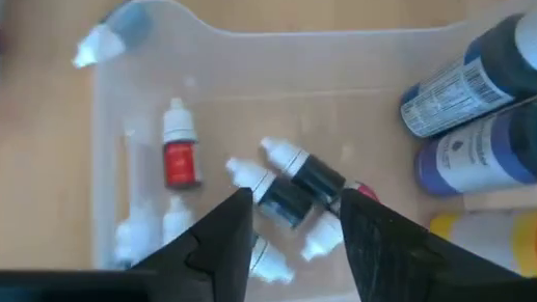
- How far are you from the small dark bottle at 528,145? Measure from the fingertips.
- Around 0.10 m.
